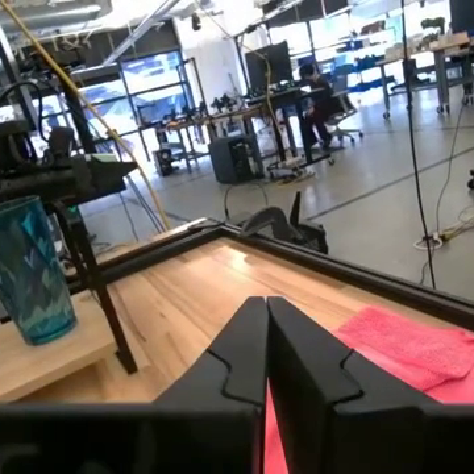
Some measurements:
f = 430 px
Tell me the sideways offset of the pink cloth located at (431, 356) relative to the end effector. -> Right by 165 mm
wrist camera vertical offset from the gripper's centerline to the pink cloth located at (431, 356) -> Down by 168 mm
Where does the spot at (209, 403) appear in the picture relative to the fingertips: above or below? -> Below
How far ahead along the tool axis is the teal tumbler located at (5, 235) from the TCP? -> 318 mm
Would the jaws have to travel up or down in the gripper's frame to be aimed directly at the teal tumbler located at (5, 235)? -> Down
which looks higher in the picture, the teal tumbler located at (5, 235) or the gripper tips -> The teal tumbler located at (5, 235)
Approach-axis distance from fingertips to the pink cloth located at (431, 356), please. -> 215 mm
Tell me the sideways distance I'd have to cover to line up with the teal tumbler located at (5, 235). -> Left by 244 mm
